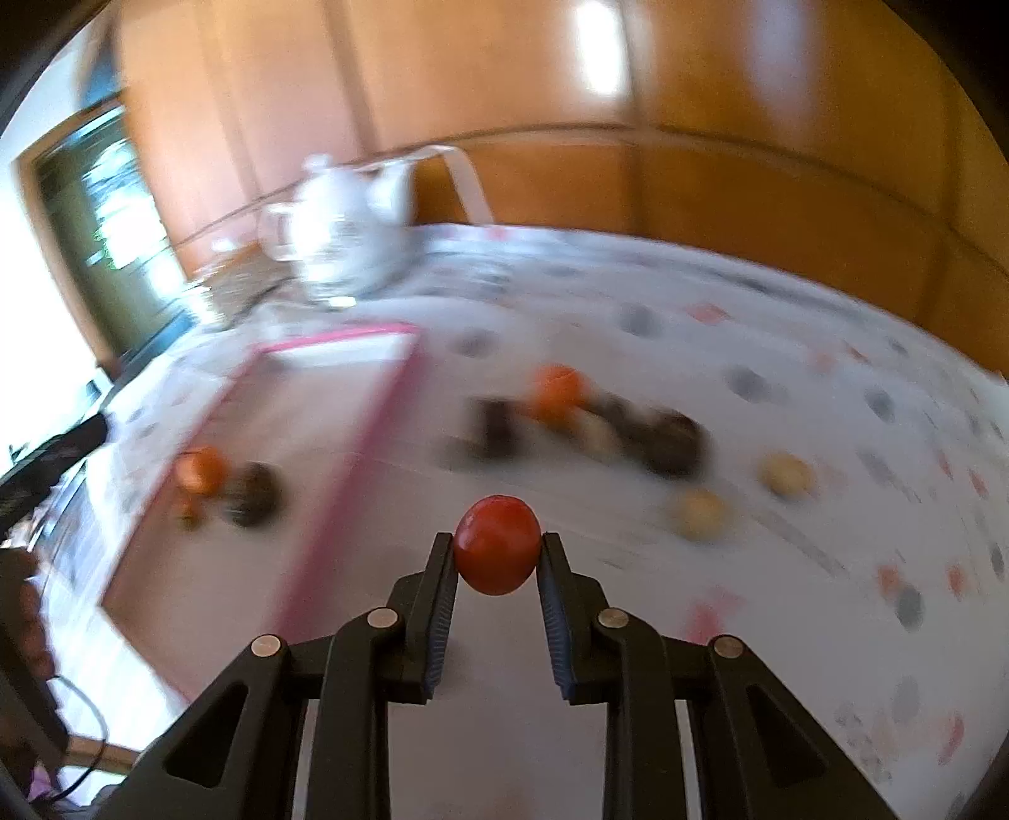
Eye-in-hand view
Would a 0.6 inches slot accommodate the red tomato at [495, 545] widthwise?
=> nope
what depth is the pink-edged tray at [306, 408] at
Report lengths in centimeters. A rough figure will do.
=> 29 centimeters
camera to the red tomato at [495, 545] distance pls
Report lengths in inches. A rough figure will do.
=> 4 inches
